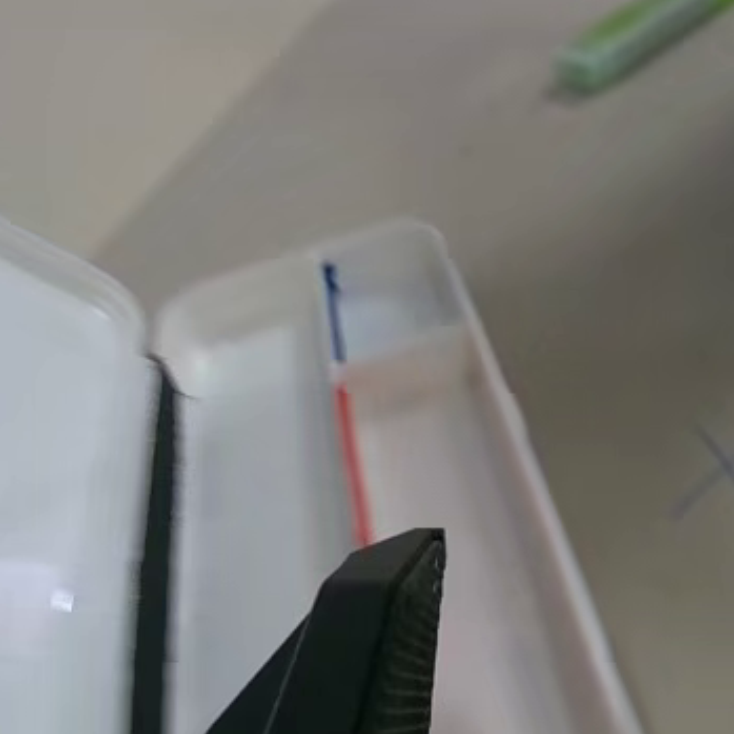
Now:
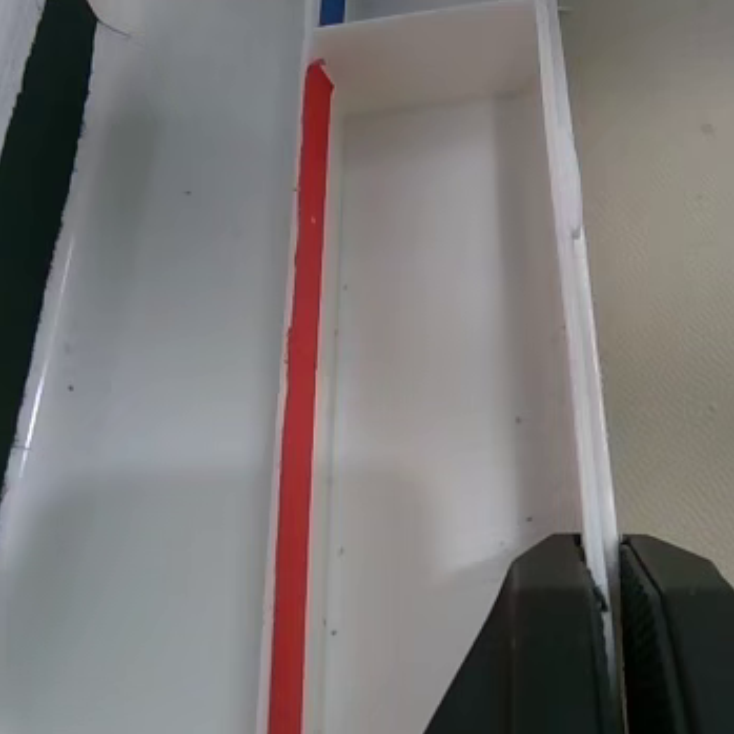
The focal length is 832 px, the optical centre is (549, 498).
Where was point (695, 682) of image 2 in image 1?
on the gripper
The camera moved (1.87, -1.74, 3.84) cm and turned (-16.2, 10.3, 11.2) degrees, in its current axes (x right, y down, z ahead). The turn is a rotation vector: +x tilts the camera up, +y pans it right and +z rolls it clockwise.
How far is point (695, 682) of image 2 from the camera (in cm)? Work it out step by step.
Match in image 1: it moves with the camera, so can't triangulate
Depth ≈ 6.8 cm
